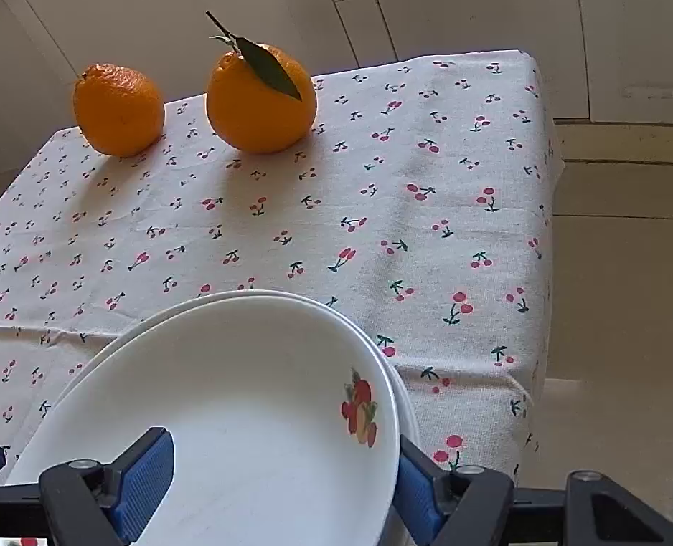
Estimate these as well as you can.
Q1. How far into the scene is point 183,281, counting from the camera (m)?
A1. 0.322 metres

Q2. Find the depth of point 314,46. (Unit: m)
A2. 1.051 metres

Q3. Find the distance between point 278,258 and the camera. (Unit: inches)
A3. 12.2 inches

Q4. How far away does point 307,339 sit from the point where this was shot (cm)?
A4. 17.0 centimetres

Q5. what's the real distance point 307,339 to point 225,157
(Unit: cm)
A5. 27.4 centimetres

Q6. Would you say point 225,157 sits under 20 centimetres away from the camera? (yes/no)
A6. No

